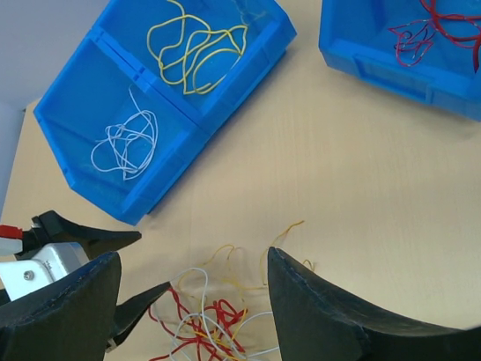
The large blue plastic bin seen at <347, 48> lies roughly 27.4 centimeters from the fingertips.
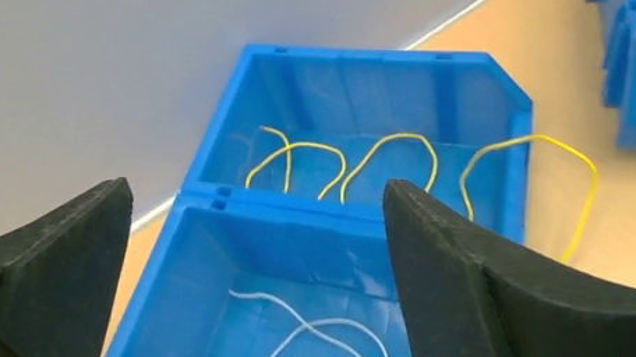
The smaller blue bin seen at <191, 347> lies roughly 30.8 centimeters from the fingertips.
